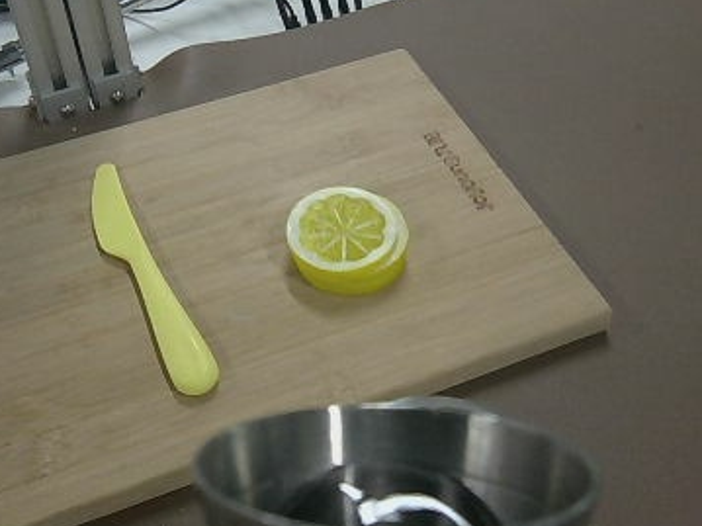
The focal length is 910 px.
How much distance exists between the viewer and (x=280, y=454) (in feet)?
0.886

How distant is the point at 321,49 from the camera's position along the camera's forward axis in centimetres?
62.3

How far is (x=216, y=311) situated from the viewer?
1.502 ft

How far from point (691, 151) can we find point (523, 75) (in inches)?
4.61

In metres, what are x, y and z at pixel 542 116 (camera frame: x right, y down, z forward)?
(0.121, -0.093, 0.579)

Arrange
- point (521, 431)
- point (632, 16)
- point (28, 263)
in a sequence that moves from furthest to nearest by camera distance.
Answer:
1. point (632, 16)
2. point (28, 263)
3. point (521, 431)

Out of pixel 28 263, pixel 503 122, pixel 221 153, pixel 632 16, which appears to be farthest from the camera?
pixel 632 16

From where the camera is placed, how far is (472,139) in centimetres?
54.2

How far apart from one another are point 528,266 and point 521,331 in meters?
0.041

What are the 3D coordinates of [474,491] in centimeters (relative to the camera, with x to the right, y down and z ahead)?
(3.6, 6.8, 27.4)

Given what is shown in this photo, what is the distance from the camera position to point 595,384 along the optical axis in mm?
452

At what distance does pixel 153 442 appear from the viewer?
411mm

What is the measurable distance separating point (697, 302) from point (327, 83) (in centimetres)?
25.4

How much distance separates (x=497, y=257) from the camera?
483mm

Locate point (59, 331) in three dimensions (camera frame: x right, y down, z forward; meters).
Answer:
(-0.146, 0.034, 0.449)

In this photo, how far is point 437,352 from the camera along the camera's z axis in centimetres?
44.5

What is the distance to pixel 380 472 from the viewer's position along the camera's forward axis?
0.885 feet

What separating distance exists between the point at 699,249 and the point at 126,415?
1.039 feet

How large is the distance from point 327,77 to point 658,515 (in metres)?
0.323

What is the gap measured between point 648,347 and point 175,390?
0.235 m

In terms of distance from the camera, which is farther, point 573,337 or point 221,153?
point 221,153

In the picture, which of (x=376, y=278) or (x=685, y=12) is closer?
(x=376, y=278)

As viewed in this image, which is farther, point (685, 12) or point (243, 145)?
point (685, 12)
